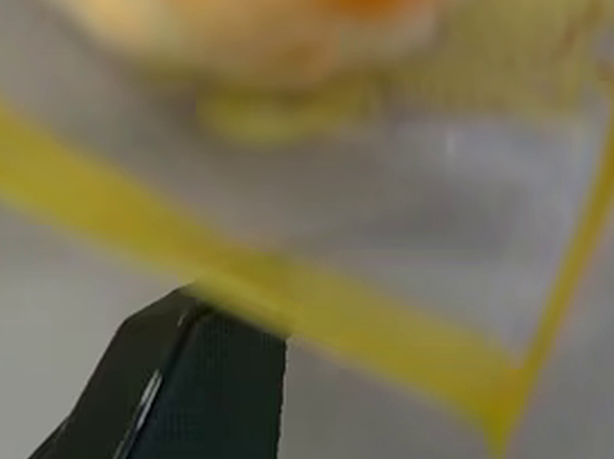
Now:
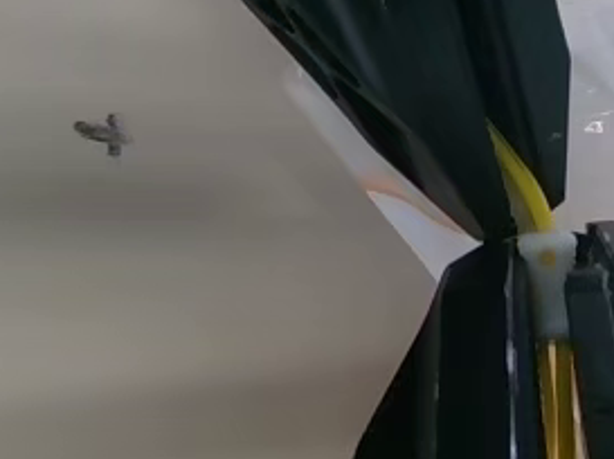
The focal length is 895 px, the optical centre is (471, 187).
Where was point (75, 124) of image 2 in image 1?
out of view
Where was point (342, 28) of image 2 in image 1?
moved
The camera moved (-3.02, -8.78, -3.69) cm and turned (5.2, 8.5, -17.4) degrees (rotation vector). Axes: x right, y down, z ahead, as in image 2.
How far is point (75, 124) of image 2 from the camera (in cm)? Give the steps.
Same point in image 1: out of view, so can't triangulate
Depth by eye ≈ 14.2 cm
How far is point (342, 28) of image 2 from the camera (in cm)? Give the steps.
Same point in image 1: it moved, so can't triangulate
Depth by eye ≈ 8.9 cm
